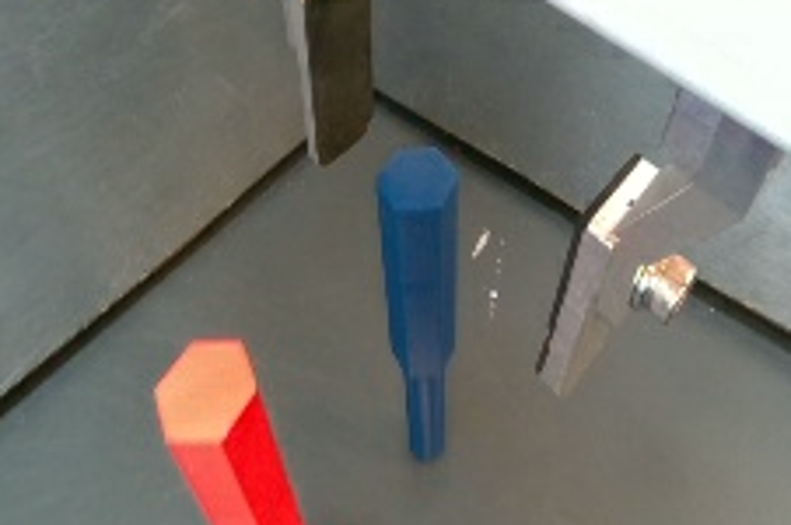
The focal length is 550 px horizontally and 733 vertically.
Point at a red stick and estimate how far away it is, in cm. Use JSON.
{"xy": [215, 425], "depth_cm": 11.3}
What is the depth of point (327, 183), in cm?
31.3
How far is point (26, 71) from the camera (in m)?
0.248
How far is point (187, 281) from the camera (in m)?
0.280
